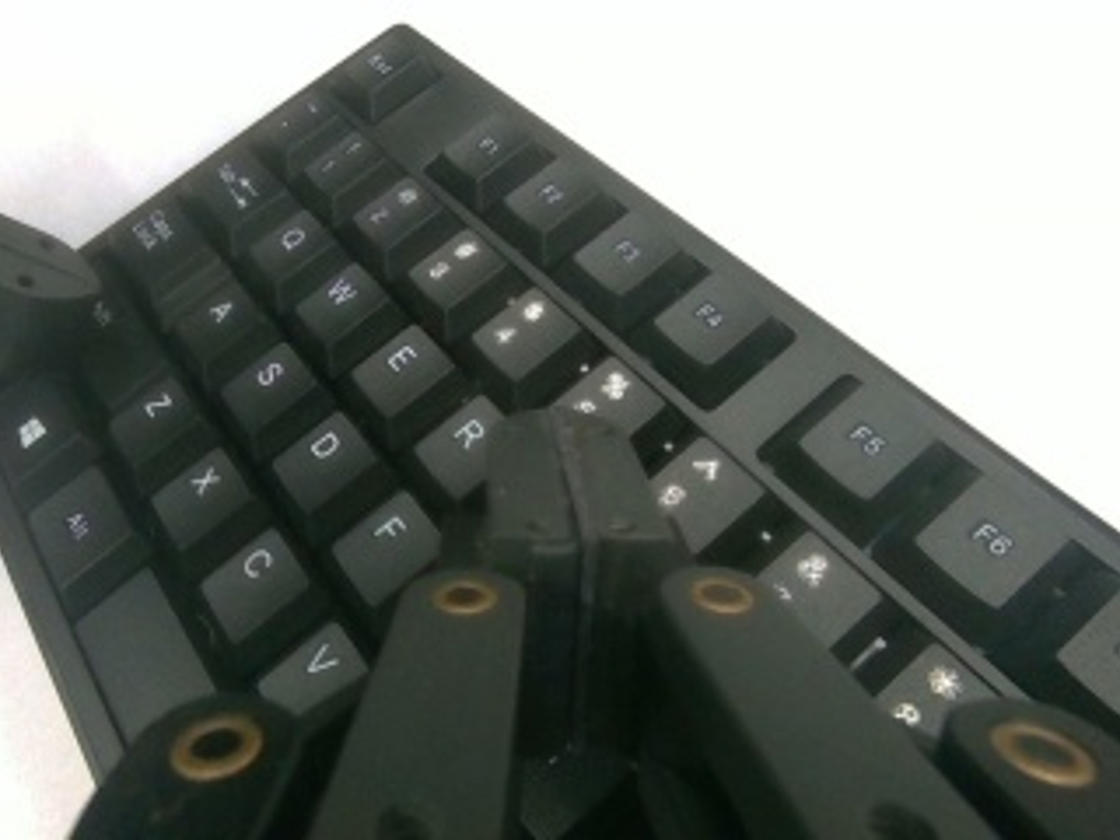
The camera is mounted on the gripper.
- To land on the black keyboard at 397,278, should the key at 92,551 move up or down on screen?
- up
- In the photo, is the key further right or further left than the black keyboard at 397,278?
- left
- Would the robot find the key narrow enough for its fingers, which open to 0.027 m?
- yes
